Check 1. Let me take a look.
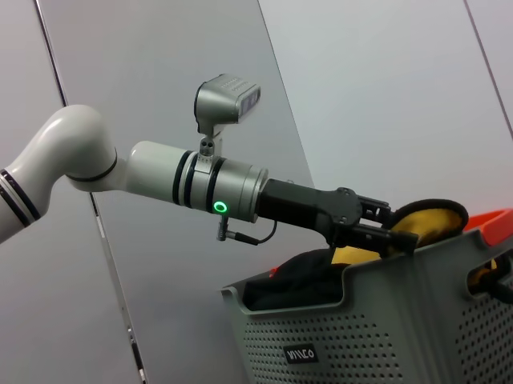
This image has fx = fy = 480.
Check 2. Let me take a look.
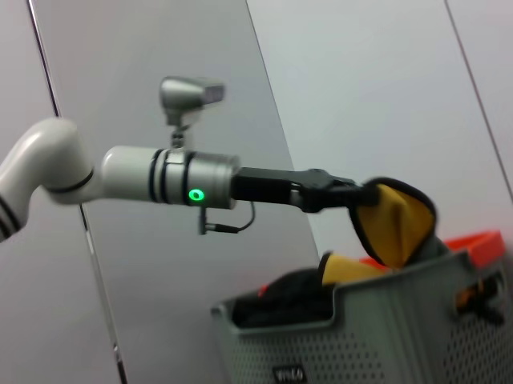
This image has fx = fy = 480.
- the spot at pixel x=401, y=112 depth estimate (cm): 79.8
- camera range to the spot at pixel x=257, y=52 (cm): 98.7
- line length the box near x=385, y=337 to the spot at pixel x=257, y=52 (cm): 67.4
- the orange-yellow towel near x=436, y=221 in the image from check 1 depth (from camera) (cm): 50.3
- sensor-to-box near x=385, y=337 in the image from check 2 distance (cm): 48.4
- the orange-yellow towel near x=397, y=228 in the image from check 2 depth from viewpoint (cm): 52.9
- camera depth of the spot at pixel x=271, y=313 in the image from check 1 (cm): 61.4
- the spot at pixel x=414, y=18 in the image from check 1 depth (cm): 75.8
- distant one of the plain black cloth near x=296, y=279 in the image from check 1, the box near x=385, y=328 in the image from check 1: plain black cloth
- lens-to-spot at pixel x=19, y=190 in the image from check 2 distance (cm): 45.9
